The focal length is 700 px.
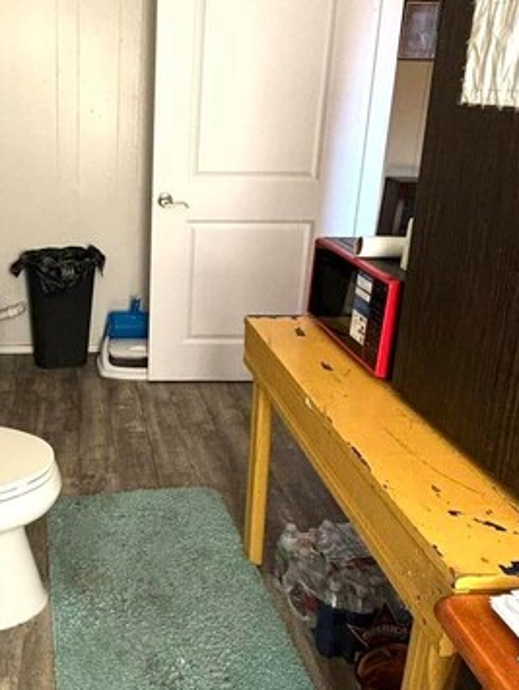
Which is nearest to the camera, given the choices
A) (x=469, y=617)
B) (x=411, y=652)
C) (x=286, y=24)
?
(x=469, y=617)

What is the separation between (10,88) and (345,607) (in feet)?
8.61

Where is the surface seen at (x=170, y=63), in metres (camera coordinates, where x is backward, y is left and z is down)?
(-2.87, 0.39, -1.19)

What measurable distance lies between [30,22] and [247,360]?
2097 millimetres

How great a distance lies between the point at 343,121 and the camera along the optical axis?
3.14 m

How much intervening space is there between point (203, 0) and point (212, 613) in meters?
2.32

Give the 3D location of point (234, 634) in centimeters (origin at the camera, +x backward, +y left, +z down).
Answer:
(-190, 8, 74)

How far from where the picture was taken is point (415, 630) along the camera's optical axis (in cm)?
122

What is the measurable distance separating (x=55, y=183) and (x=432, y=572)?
277cm

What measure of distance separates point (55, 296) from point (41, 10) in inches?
52.5

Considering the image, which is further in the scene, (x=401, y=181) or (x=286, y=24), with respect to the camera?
(x=401, y=181)

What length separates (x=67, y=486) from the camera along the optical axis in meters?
2.44

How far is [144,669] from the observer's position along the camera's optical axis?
1.75 m

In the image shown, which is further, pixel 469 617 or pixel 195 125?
pixel 195 125

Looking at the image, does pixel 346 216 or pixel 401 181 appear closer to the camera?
pixel 346 216

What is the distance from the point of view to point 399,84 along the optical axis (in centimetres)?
492

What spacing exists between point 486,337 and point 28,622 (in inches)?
53.1

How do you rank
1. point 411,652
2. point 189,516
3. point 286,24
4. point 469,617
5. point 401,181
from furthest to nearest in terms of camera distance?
point 401,181 > point 286,24 > point 189,516 > point 411,652 > point 469,617

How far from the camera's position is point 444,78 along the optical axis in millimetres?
1408

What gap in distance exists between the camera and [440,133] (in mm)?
1419

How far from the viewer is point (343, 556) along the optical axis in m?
2.09

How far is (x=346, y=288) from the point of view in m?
1.85

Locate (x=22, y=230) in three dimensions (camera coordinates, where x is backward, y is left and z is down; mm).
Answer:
(-3330, 1192, -578)
